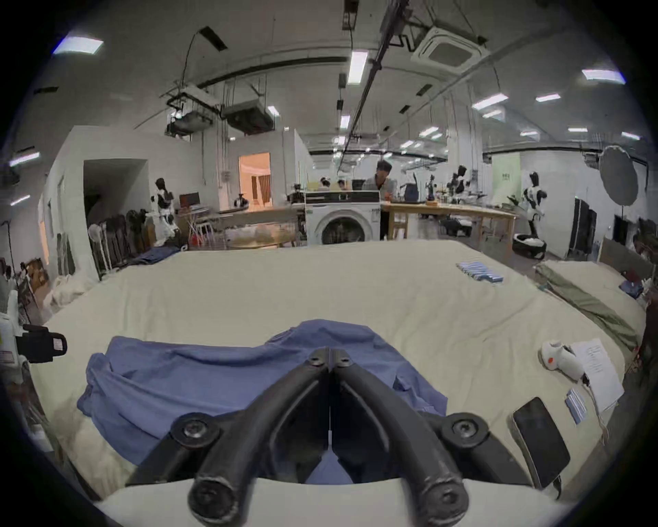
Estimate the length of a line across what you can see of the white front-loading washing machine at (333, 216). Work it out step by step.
Physical size ≈ 57.8 cm
Endpoints: (305, 218), (380, 215)
Apparent size = √((380 - 305)² + (218 - 215)²) = 75 px
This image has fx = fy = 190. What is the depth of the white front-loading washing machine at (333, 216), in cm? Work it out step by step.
Depth = focal length × physical size / apparent size = 190 × 57.8 / 75 = 146.4 cm
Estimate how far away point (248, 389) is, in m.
0.247
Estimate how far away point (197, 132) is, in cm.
433.4
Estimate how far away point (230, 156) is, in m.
5.341
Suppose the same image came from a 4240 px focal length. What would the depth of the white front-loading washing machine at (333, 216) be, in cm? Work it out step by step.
Depth = focal length × physical size / apparent size = 4240 × 57.8 / 75 = 3267.6 cm
